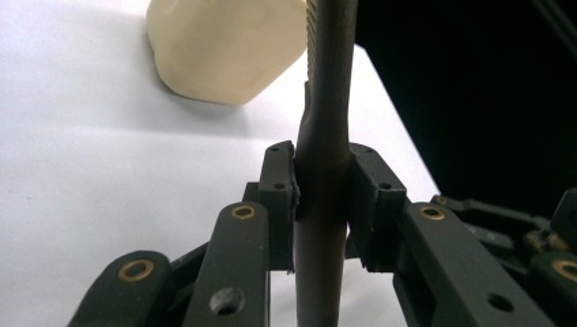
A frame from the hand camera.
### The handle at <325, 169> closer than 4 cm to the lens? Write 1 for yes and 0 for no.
0

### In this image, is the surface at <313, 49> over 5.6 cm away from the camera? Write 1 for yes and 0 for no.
1

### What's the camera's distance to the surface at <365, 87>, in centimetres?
Around 51.3 cm.

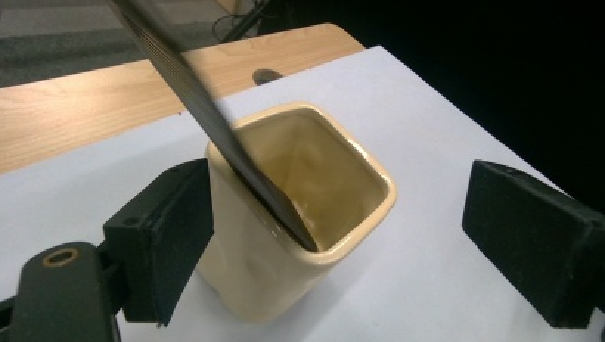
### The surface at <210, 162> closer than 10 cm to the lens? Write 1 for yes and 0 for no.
0

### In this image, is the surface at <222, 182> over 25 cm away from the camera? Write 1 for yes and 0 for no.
0

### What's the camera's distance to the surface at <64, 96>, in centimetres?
Around 29.1 cm.

